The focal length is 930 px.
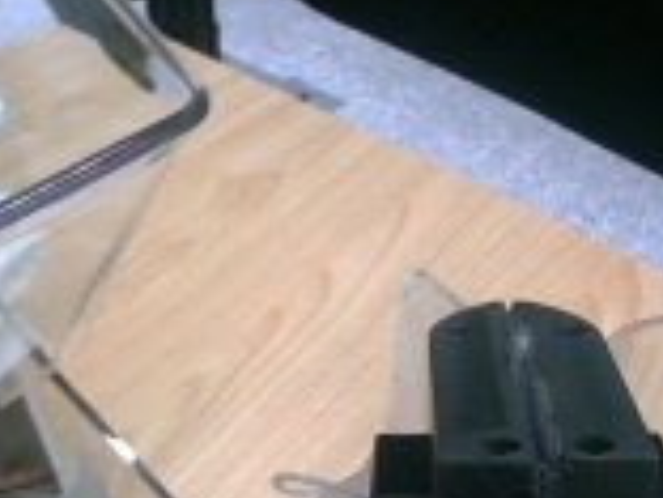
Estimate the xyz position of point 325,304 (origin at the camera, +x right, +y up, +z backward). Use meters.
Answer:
(-0.002, -0.024, -0.394)

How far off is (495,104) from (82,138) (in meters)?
1.58

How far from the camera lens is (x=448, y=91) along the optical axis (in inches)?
67.23

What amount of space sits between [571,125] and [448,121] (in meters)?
0.27

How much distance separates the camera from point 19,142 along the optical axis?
14.7cm

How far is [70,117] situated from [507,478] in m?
0.09

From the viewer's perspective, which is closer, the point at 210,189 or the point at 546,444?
the point at 546,444

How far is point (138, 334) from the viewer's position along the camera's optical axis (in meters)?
0.38

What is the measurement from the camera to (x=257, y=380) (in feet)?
1.17

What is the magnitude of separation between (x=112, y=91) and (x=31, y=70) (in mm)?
17

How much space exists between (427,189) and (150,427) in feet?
0.63

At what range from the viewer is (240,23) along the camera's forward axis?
6.038ft

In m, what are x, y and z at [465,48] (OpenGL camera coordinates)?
(0.215, 0.310, -1.481)

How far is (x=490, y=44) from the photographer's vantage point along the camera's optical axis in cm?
144.1

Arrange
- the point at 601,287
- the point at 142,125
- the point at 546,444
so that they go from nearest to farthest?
1. the point at 546,444
2. the point at 142,125
3. the point at 601,287

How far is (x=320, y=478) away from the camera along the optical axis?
32.2cm

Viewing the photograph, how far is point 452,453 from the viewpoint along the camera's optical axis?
0.08 meters

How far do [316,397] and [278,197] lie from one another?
5.05 inches

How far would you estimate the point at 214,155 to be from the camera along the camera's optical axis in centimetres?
47.4

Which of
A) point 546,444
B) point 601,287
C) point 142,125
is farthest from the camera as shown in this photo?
point 601,287

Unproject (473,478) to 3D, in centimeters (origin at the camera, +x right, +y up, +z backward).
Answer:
(1.3, -2.0, -7.9)

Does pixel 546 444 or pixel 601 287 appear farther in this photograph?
pixel 601 287

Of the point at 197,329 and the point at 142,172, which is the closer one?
the point at 142,172
